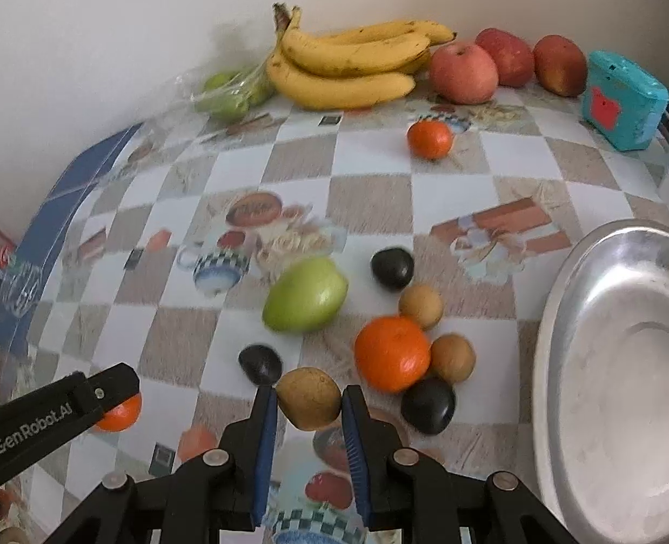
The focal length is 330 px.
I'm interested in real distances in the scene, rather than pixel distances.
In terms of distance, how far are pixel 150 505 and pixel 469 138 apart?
12.77 inches

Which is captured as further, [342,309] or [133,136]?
[133,136]

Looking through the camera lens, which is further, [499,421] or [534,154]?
[534,154]

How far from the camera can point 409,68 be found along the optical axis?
0.31m

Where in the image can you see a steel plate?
(641, 398)

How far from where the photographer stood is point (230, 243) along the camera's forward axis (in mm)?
264

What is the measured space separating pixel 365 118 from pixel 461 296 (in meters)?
0.21

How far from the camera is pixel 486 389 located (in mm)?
163

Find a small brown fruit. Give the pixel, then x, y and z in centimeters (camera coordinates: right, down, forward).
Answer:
(308, 397), at (-0.9, 4.6, 11.6)

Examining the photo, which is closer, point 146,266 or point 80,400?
point 80,400

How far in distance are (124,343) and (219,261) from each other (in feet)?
0.36

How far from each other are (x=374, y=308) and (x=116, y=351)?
8.60 inches

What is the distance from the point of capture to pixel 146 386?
0.21 meters

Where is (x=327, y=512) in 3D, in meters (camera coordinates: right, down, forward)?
(-0.001, 0.127, 0.143)

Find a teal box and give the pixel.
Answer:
[622, 100]

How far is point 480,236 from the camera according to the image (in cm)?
21.5

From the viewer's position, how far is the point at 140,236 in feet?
1.00

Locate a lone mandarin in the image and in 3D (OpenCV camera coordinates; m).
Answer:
[429, 139], at (0.076, -0.105, 0.239)

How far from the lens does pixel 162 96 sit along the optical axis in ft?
1.38

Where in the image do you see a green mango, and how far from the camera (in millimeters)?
(305, 293), 183 millimeters

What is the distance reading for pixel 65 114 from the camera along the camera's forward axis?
487 millimetres

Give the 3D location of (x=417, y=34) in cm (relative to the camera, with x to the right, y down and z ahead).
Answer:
(9.5, -26.0, 28.4)
